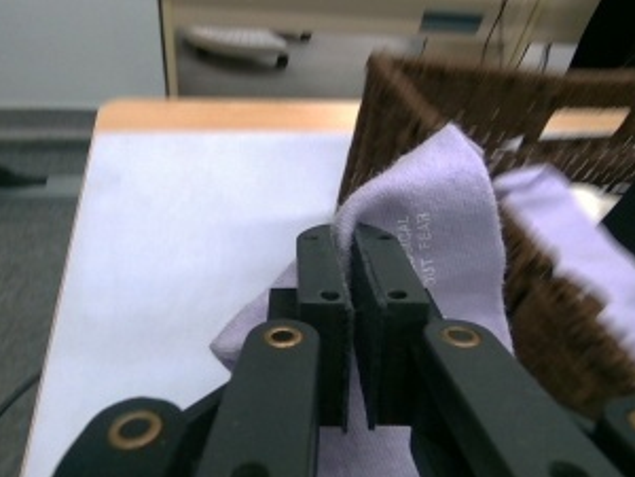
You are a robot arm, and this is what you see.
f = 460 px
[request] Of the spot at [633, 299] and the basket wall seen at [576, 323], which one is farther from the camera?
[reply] The spot at [633, 299]
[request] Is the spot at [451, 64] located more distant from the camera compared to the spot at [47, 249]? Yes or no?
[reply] No
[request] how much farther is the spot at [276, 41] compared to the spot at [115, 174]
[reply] 1543 mm
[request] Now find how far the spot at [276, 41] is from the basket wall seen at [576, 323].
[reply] 1952 mm
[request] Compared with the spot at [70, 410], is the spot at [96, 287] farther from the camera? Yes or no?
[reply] Yes
